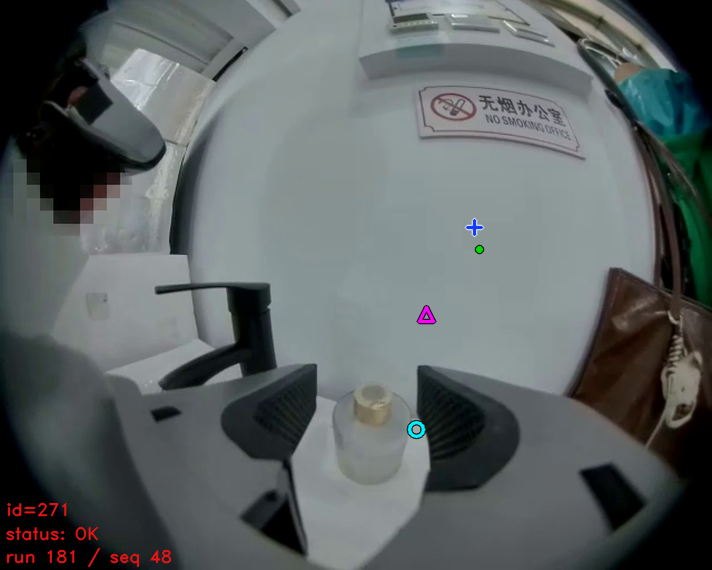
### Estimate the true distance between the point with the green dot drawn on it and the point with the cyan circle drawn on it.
9.9 inches

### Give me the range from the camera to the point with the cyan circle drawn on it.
7.4 inches

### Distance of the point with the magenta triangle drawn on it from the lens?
7.5 inches

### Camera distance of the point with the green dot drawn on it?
6.4 inches

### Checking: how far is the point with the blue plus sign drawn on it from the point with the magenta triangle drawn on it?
4.5 inches

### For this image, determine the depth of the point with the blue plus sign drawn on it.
6.4 inches

